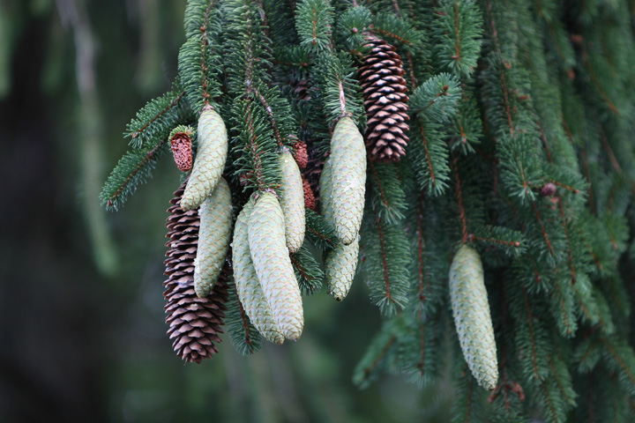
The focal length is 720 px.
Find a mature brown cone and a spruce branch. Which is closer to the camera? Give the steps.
Mature brown cone: at (181, 290), depth: about 51.5 cm
Spruce branch: at (385, 263), depth: about 57.5 cm
Compare the depths: 51.5 < 57.5
Answer: mature brown cone
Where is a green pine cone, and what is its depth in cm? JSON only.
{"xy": [473, 316], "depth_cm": 58.0}
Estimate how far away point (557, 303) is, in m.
0.647
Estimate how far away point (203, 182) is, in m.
0.466
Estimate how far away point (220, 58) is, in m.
0.546
